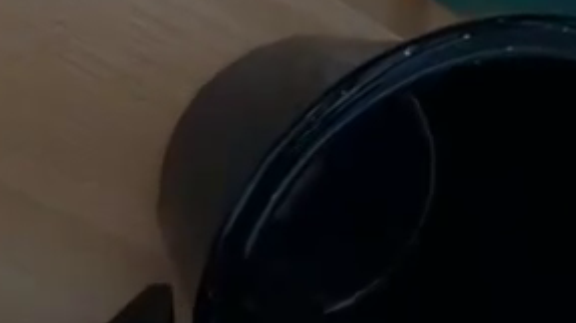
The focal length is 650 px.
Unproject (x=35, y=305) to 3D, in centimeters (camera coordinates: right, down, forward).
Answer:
(-7.4, 4.2, 17.8)

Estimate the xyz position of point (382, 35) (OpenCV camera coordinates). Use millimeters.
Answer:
(26, -36, 197)

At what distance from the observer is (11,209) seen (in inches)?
6.72

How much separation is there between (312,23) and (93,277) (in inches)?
3.77

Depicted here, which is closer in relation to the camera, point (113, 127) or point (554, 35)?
point (554, 35)

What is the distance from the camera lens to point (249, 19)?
7.15 inches

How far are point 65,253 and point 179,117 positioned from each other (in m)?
0.051

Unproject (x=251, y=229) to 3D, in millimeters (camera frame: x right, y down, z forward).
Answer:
(-6, 10, 98)

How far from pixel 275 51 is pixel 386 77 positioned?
83mm

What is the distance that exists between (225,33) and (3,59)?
60mm

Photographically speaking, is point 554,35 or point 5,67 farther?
point 5,67

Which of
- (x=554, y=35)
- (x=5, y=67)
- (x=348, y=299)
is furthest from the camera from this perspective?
(x=348, y=299)

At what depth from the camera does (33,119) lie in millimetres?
168

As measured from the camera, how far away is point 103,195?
178mm

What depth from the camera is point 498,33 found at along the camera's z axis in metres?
0.112

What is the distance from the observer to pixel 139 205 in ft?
0.599

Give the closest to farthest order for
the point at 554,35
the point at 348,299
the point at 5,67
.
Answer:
1. the point at 554,35
2. the point at 5,67
3. the point at 348,299

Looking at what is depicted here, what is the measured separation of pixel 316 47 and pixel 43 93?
7.6cm

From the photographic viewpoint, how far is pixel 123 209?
0.181m

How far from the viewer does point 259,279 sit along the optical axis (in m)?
0.101

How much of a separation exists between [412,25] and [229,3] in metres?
0.087

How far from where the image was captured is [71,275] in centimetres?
18.0
